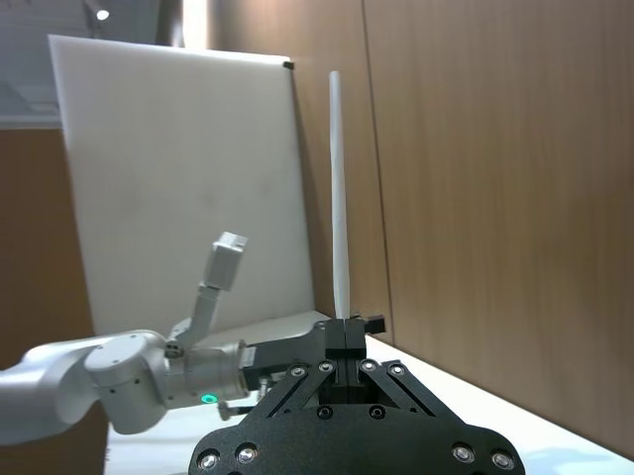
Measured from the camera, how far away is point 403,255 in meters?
0.72

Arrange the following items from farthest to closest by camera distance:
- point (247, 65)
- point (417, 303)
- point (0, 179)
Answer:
point (247, 65)
point (0, 179)
point (417, 303)

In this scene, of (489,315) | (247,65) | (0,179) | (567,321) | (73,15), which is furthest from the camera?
(73,15)

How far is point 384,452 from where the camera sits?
97mm

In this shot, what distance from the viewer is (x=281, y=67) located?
3.356 ft

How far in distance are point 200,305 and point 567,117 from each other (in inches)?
16.69

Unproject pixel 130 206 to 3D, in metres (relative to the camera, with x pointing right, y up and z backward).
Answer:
(-0.435, 0.072, -0.893)

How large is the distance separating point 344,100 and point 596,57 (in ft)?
1.66

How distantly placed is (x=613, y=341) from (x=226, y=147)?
85.8cm

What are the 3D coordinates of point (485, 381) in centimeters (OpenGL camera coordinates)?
(24.8, -21.4, -57.4)

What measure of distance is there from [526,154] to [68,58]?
0.90 meters

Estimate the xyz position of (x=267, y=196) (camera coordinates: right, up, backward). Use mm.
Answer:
(-136, 110, -1041)

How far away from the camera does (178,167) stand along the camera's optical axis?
0.93 metres

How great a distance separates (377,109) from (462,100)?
20.9cm

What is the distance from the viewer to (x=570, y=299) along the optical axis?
0.44 m

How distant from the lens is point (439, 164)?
599 mm

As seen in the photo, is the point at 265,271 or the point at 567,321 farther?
the point at 265,271

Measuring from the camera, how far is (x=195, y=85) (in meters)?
0.93

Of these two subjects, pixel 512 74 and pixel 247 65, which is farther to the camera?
pixel 247 65

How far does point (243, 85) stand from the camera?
981 mm

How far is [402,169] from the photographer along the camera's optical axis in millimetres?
683

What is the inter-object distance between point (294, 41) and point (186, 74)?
0.949ft

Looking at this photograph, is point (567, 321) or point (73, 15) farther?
point (73, 15)
